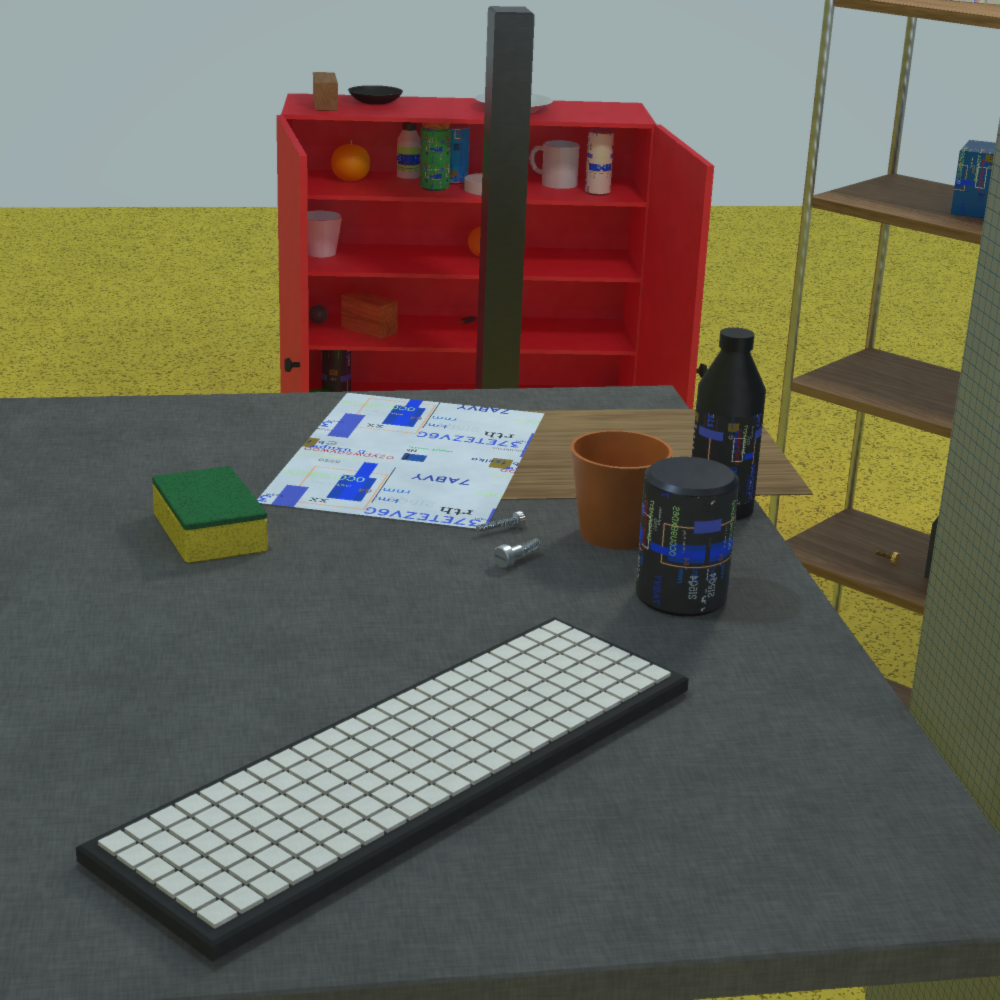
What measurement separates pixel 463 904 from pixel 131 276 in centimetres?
441.6

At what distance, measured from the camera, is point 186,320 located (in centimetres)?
480.7

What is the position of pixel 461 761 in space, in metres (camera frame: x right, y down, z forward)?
(-0.025, 0.171, 1.114)

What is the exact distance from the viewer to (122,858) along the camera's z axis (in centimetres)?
100.4

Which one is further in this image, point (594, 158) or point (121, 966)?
point (594, 158)

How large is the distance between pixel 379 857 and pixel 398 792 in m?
0.059

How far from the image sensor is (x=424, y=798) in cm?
107.3

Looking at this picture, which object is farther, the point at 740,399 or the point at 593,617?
the point at 740,399

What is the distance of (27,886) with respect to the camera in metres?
1.004

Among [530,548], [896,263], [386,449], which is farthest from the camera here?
[896,263]

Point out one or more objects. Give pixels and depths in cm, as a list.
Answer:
- bolt (515, 520): 148.9 cm
- can (686, 535): 131.9 cm

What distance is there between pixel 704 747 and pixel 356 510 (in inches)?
18.18

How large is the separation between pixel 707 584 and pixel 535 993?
1.512 feet

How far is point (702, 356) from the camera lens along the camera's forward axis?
4.684 m

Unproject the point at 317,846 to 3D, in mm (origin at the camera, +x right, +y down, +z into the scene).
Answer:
(-109, 208, 1022)

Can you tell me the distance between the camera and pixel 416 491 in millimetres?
1557

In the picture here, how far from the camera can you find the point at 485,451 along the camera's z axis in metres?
1.652

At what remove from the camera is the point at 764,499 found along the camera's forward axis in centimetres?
378.8
